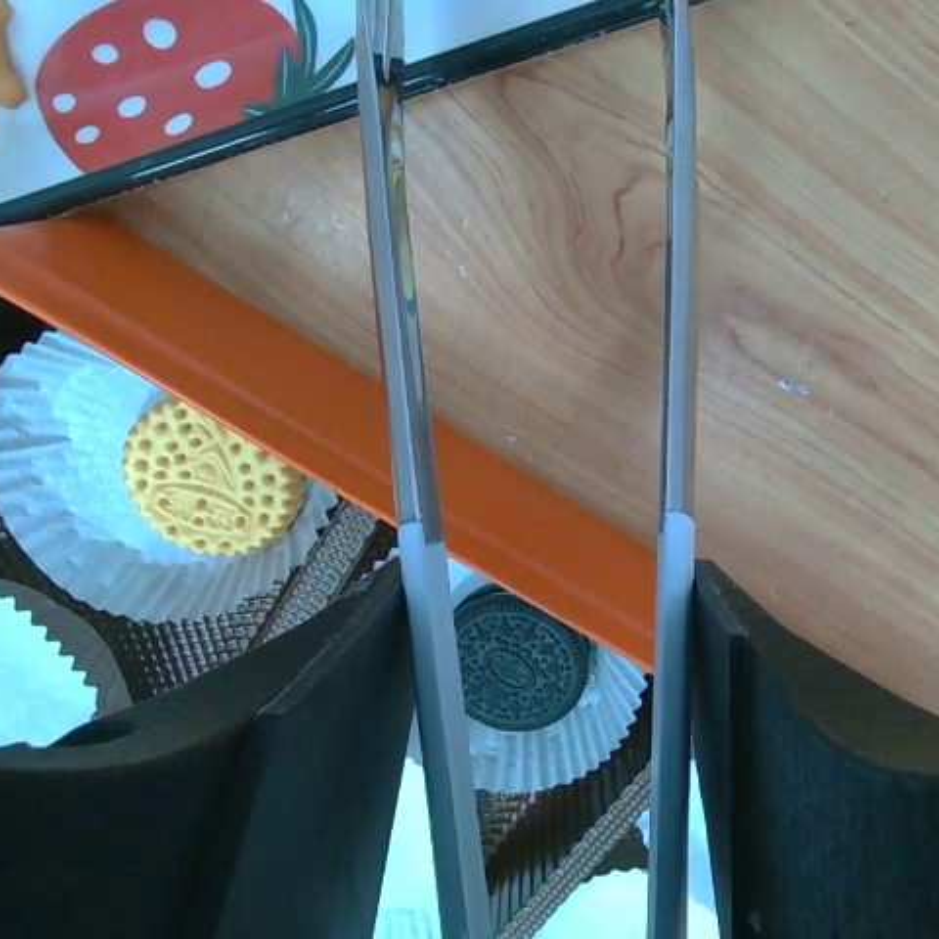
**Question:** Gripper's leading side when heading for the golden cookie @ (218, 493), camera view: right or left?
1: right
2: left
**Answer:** 2: left

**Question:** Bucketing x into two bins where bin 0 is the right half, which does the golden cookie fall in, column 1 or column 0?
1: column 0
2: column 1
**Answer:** 2: column 1

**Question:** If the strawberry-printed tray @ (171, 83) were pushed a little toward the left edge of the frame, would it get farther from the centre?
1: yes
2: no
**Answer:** 1: yes

